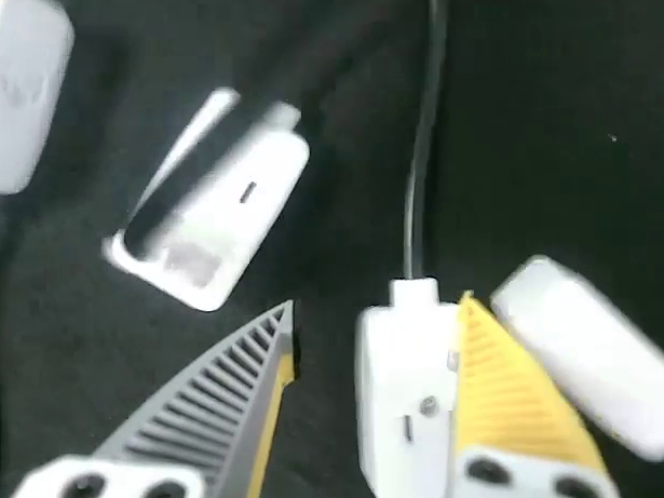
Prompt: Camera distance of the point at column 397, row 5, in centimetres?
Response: Approximately 12.3 cm.

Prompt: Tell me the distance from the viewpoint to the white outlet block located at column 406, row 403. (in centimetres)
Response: Approximately 11.0 cm.

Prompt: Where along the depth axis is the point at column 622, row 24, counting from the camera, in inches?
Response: Approximately 4.9 in.

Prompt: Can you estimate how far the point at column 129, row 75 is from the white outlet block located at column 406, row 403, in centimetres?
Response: Approximately 10.4 cm.

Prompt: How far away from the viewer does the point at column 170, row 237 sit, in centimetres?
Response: Approximately 12.4 cm.

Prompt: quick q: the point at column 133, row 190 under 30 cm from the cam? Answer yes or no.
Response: Yes.

